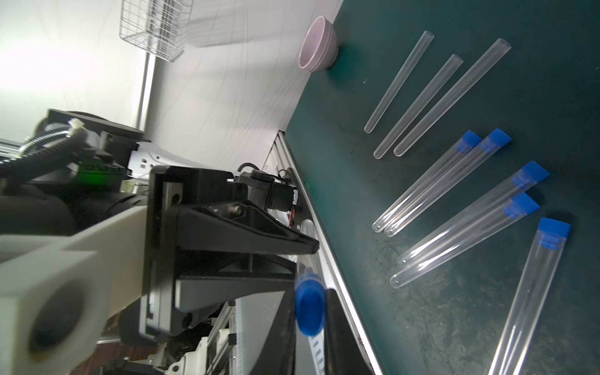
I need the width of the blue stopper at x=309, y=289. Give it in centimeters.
Somewhere near 1.2 centimeters.
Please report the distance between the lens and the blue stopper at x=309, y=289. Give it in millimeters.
Close to 85 millimeters.
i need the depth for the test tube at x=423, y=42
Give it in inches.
About 12.0 inches from the camera.
